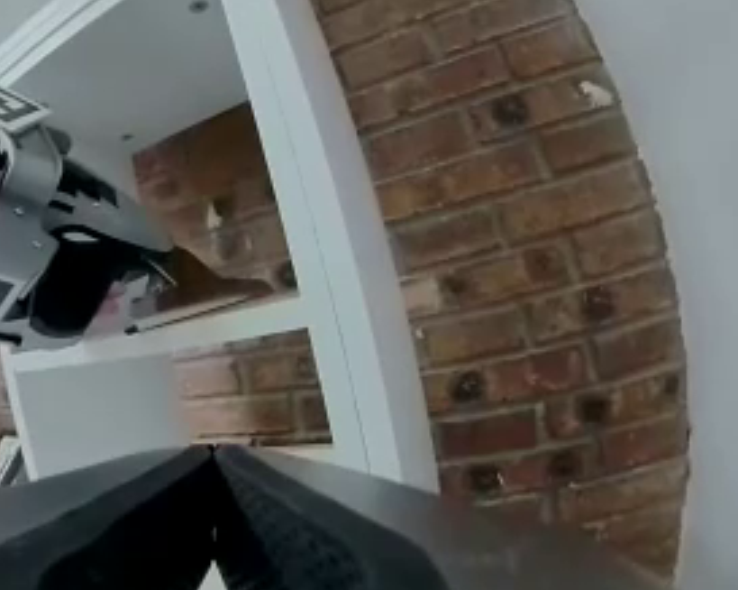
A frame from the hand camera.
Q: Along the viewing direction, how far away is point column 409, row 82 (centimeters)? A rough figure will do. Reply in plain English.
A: Looks like 48cm.
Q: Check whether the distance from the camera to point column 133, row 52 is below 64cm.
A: yep
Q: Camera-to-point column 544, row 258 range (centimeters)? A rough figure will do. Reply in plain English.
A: About 48cm from the camera.
